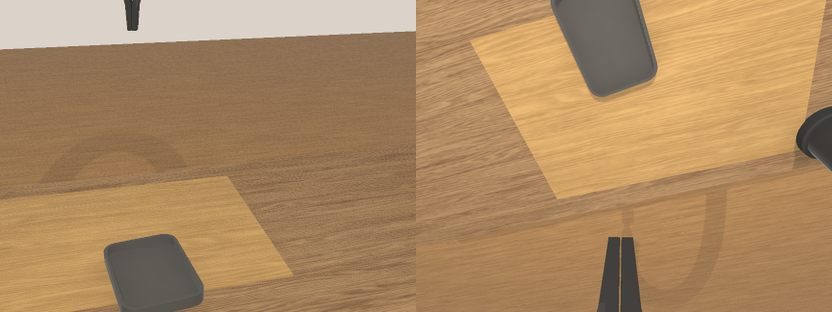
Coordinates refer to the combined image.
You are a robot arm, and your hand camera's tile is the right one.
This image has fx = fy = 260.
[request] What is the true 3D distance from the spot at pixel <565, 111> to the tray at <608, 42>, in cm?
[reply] 12.2
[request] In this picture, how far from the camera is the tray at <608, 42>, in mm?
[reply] 342
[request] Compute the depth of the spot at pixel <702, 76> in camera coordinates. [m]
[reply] 0.374
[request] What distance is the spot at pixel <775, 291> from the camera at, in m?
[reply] 1.943
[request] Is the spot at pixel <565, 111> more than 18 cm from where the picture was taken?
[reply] Yes
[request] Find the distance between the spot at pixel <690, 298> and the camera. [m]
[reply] 1.979
